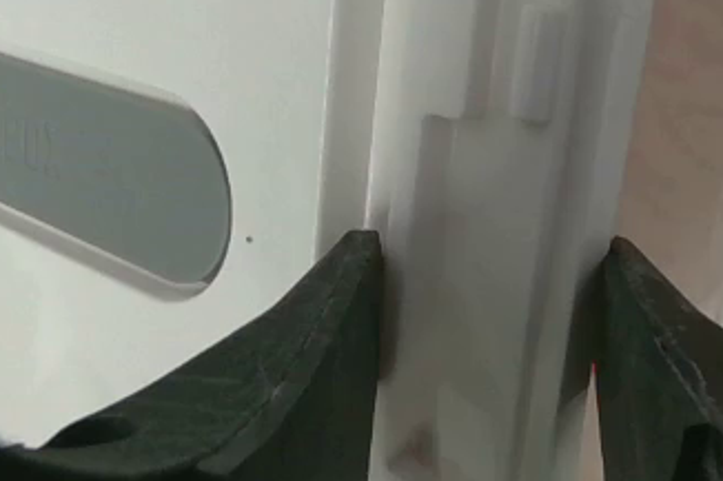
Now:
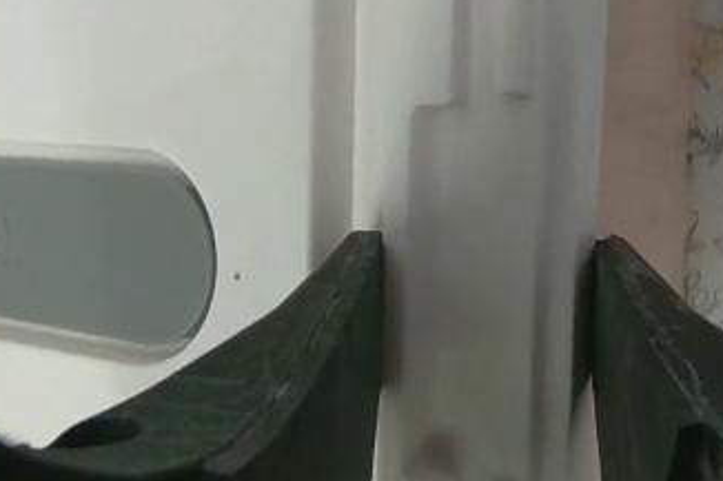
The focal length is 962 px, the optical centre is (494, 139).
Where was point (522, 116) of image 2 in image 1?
moved
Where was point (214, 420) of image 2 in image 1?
on the gripper
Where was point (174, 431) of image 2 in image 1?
on the gripper
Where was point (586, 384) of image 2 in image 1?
moved
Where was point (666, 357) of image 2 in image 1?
on the gripper
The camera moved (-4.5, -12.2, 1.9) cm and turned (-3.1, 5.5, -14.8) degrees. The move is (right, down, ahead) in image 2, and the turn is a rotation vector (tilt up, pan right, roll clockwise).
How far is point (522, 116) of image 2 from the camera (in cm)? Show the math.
Match in image 1: it moved, so can't triangulate
Estimated depth: about 12.9 cm
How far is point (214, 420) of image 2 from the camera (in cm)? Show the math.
Match in image 1: it moves with the camera, so can't triangulate
Estimated depth: about 7.5 cm
